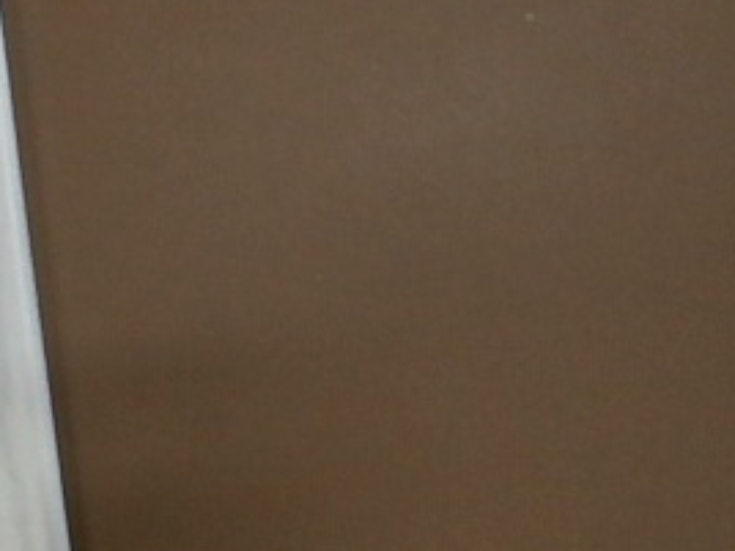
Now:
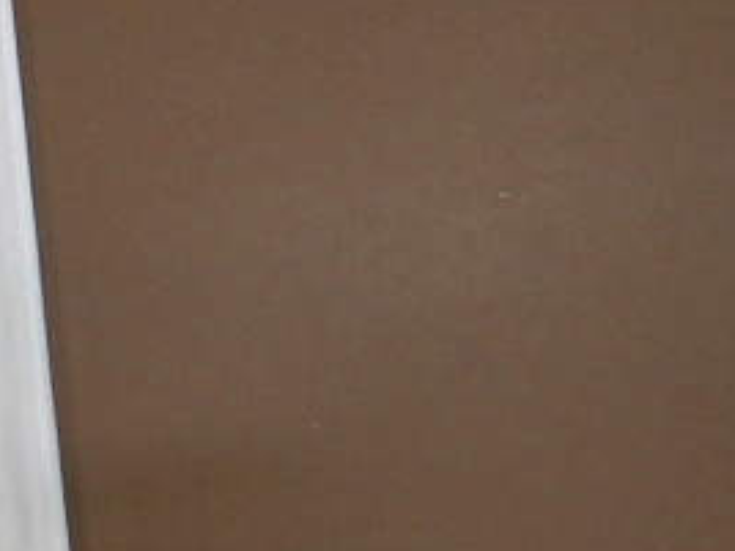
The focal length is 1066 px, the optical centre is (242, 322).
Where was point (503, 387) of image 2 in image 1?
[523, 236]
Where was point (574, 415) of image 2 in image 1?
[600, 266]
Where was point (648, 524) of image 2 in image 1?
[677, 384]
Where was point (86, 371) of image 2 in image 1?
[66, 220]
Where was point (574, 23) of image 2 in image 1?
out of view
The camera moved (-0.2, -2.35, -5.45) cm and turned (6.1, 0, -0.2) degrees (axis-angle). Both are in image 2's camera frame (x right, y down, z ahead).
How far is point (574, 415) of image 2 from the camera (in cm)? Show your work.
Same point in image 1: (600, 266)
Lens distortion: small
With the camera's turn undone = (600, 266) rotated by (-6.1, 0, 0.2) degrees = (600, 381)
Parallax in y = 381 - 415 = -34 px
Pixels from centre = 381 - 322 = 59 px
Depth = (focal length * move down - pixels from centre * move ahead) / parallax = (1066 * (-2.35) - 59 * (-5.45)) / (-34) = (-2505.1 - (-321.55)) / (-34) = -2183.55 / (-34) = 64.2 cm
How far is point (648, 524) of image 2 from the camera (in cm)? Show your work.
Same point in image 1: (677, 384)
Lens distortion: small
With the camera's turn undone = (677, 384) rotated by (-6.1, 0, 0.2) degrees = (682, 501)
Parallax in x = 682 - 648 = 34 px
Pixels from centre = 682 - 242 = 440 px
Depth = (focal length * move right - pixels from centre * move ahead) / parallax = (1066 * (-0.2) - 440 * (-5.45)) / 34 = (-213.2 - (-2398)) / 34 = 2184.8 / 34 = 64.3 cm
